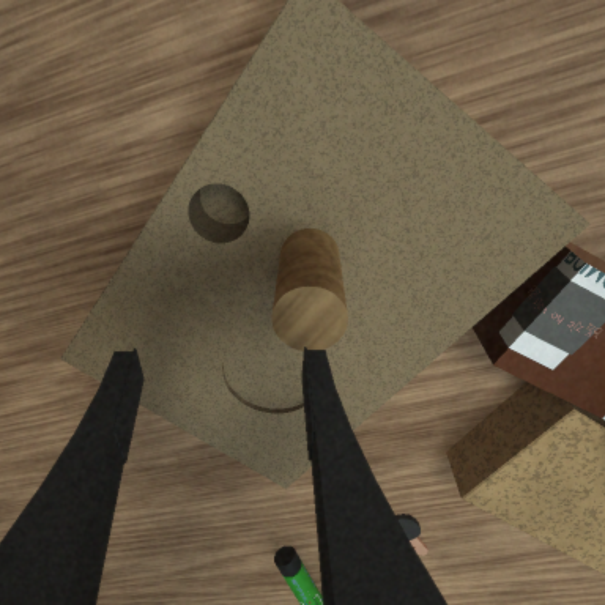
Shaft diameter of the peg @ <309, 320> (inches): 0.9
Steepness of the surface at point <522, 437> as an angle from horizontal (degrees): 89
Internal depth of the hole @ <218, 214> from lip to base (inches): 0.9
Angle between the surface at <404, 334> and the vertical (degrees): 90
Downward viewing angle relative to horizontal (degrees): 61
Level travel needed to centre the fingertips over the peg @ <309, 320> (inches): 0.9
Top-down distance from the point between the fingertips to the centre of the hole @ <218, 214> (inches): 0.8
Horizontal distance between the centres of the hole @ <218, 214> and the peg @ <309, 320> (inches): 1.5
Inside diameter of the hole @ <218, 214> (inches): 0.9
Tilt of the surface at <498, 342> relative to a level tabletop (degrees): 90
